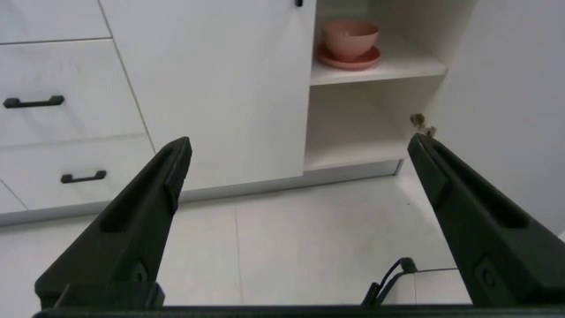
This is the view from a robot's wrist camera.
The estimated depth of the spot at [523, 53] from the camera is 22.3 inches.
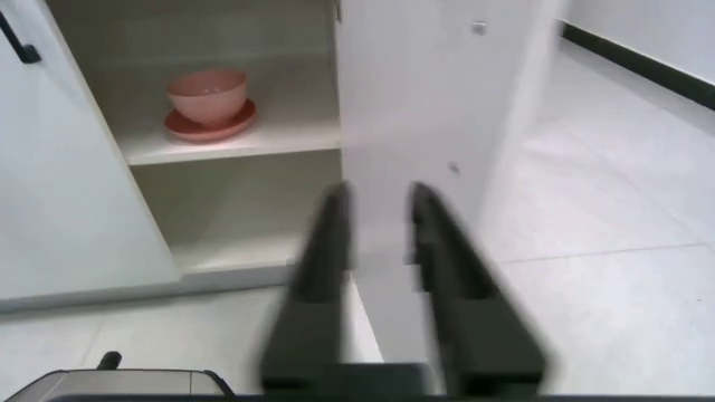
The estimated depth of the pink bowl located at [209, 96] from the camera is 24.1 inches.
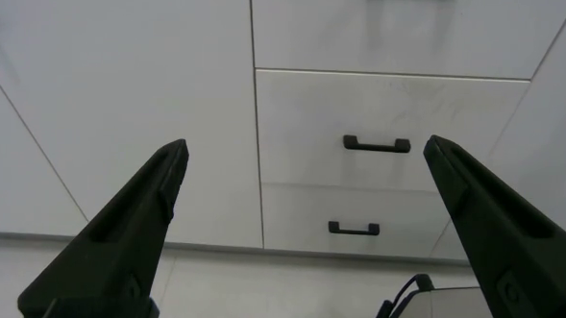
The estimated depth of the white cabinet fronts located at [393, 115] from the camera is 18.3 inches.
